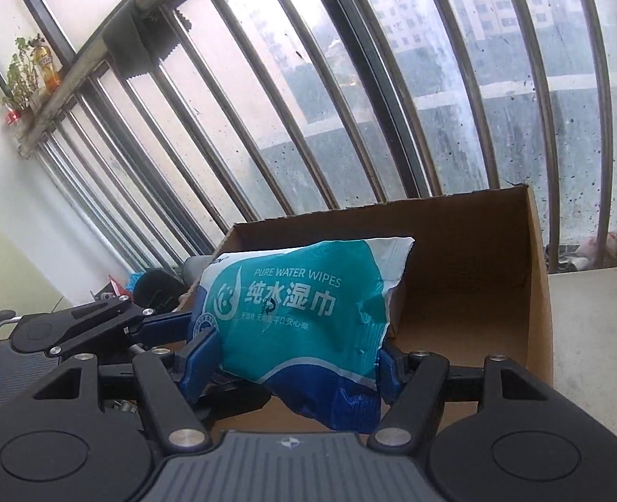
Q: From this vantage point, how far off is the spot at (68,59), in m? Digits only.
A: 0.883
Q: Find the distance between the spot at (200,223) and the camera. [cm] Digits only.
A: 112.9
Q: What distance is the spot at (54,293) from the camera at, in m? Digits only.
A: 1.026
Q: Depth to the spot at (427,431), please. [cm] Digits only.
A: 6.1
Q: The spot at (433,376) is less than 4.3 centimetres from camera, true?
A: No
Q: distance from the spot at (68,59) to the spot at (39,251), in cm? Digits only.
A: 93.3
